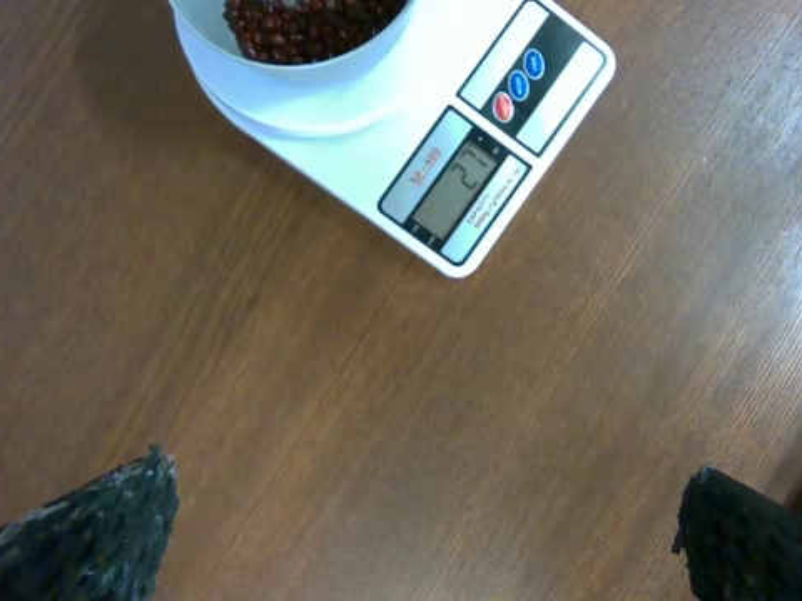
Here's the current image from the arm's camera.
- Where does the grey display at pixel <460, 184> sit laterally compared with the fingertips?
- right by 1.2 centimeters
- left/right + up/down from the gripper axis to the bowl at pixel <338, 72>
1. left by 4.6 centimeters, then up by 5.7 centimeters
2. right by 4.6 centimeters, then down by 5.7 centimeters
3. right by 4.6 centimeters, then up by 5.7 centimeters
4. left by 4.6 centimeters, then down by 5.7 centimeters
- 1
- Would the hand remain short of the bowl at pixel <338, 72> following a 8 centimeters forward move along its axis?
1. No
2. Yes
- 2
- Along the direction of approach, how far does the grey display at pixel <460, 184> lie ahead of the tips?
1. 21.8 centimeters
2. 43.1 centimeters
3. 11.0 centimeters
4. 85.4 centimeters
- 1
